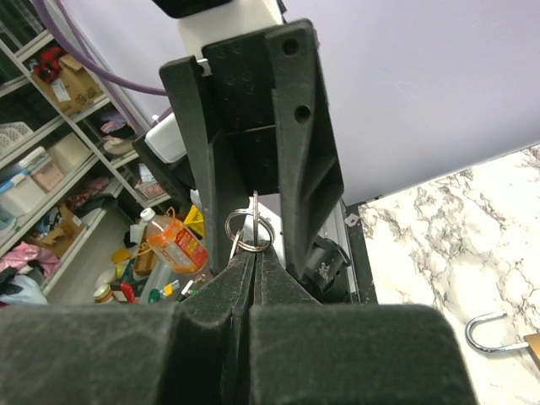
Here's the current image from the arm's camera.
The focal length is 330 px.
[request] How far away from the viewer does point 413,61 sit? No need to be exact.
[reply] Point 413,61 sits about 61cm away.
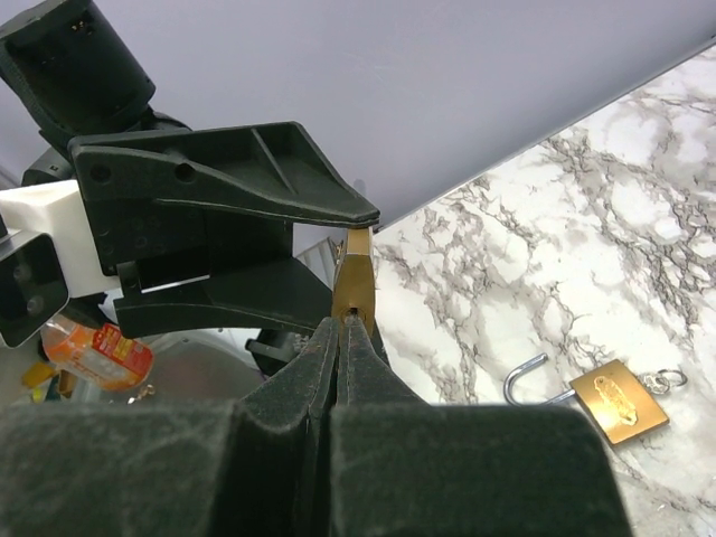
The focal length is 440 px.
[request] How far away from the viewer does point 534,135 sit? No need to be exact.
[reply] Point 534,135 sits about 72cm away.
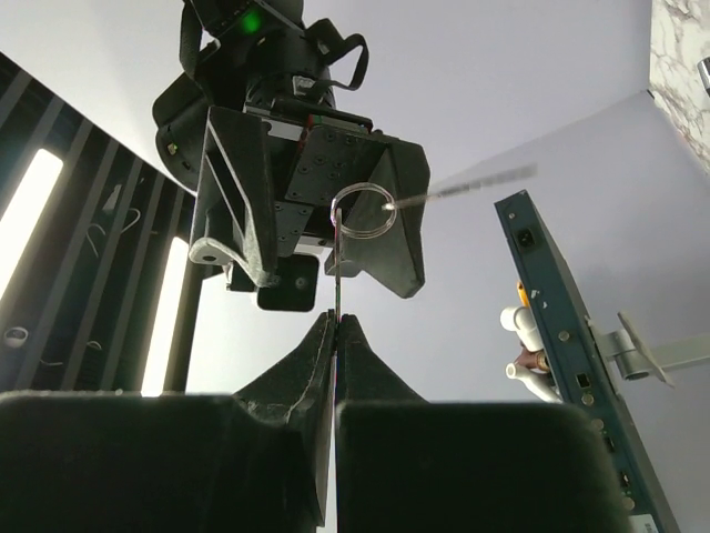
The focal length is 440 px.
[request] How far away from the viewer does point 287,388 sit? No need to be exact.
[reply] Point 287,388 sits about 9cm away.
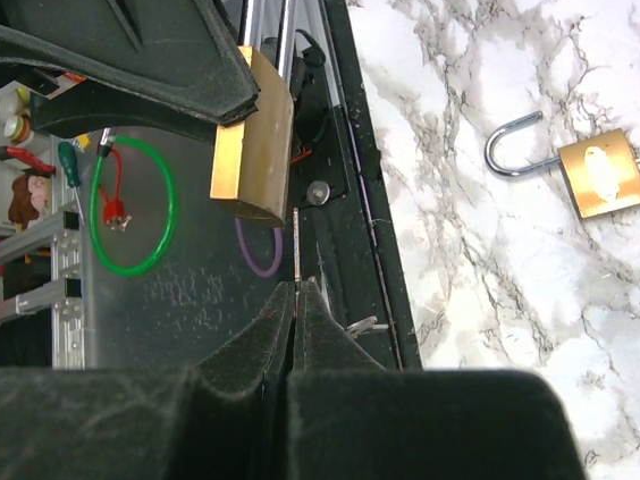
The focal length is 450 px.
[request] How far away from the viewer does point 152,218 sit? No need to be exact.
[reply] Point 152,218 sits about 66cm away.
